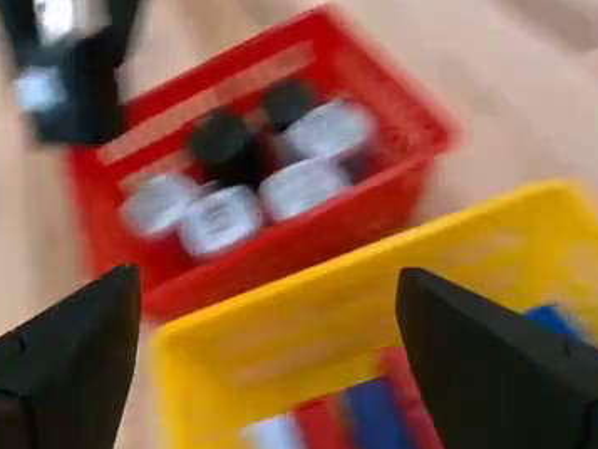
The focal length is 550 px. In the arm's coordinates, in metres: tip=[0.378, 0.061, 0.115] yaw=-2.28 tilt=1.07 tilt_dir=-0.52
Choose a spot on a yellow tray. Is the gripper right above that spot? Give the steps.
Yellow tray: at (488, 255)
Going straight down, the gripper lands at: (344, 420)
Error right in the image ≈ 0.057 m
Error up in the image ≈ 0.052 m
Image right, in the arm's axes = (cos(yaw), sin(yaw)) = (cos(-2.28), sin(-2.28)) = (-0.651, -0.759)
Image up, in the arm's axes = (-sin(yaw), cos(yaw)) = (0.759, -0.651)
Move = error right × image right + error up × image up = 0.057 × (-0.651, -0.759) + 0.052 × (0.759, -0.651) = (0.002, -0.077) m
Goal = tip + move = (0.378, 0.061) + (0.002, -0.077) = (0.380, -0.016) m
Length of the move = √(0.002² + (-0.077)²) = 0.077 m
Lined up (within 0.02 m)? 0.077 ≥ 0.02, so no
